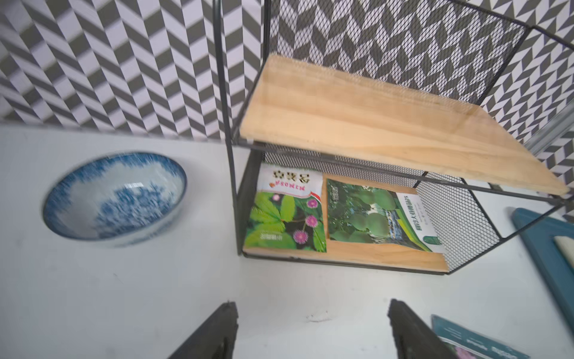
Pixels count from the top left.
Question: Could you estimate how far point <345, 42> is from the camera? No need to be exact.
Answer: 33 cm

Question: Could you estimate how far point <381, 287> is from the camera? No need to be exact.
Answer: 26 cm

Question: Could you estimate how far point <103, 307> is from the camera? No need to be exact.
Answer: 19 cm

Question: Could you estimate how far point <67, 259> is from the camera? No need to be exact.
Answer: 21 cm

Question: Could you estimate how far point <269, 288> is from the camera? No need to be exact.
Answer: 23 cm

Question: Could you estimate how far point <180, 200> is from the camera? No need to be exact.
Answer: 22 cm

